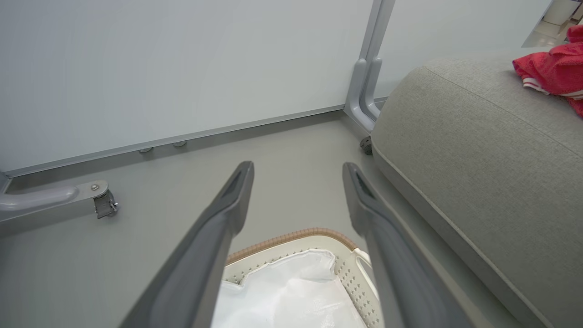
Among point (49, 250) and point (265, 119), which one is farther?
point (265, 119)

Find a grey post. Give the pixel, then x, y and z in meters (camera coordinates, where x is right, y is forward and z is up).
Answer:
(364,82), at (0.244, 0.754, 0.250)

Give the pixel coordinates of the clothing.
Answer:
(553,68)

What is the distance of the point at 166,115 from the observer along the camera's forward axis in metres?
0.545

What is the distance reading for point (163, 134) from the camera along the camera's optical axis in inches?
22.58

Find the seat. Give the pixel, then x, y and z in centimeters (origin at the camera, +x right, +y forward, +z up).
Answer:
(478, 150), at (30.3, 35.6, 0.8)

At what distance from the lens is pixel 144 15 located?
400 mm

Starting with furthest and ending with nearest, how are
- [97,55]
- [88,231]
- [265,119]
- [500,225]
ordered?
[265,119] > [88,231] > [97,55] > [500,225]

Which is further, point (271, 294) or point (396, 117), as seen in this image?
point (396, 117)

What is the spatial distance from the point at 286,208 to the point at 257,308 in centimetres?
23.4

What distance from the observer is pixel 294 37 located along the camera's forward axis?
0.554m

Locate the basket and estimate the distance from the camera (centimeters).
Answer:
(291, 237), 34.3 centimeters

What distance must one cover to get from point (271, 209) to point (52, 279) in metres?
0.453

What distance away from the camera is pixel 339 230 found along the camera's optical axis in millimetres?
519

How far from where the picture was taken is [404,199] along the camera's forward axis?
0.596 m

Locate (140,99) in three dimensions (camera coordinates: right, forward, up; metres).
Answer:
(-0.344, 0.493, 0.127)

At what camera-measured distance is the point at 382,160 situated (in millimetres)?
553

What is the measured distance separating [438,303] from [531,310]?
490 mm

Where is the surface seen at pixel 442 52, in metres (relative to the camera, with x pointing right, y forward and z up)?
(0.562, 0.822, 0.390)

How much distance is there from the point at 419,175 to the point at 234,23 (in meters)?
0.510

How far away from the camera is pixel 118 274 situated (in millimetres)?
414
